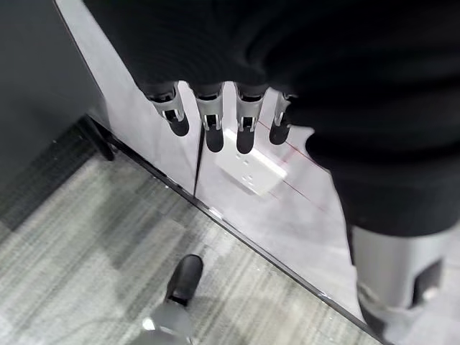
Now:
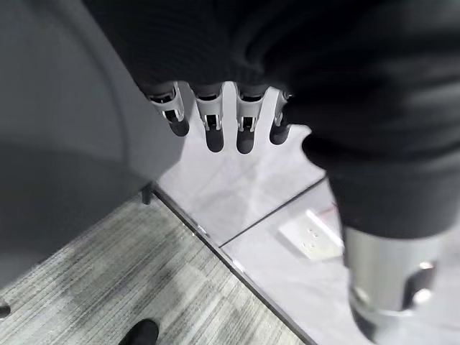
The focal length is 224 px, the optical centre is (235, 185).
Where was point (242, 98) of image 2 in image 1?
on the gripper
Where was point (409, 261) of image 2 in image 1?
on the gripper
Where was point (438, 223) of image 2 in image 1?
on the gripper
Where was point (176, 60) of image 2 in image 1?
on the gripper
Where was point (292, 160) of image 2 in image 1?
hidden
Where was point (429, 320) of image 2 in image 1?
hidden
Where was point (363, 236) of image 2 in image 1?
on the gripper
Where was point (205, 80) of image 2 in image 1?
on the gripper
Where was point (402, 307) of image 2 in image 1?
on the gripper
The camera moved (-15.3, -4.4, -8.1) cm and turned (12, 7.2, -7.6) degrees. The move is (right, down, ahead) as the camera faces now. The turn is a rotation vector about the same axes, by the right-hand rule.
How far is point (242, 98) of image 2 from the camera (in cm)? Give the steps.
Same point in image 1: it moves with the camera, so can't triangulate
Depth ≈ 14.7 cm
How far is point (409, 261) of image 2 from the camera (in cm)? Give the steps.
Same point in image 1: it moves with the camera, so can't triangulate
Depth ≈ 7.9 cm
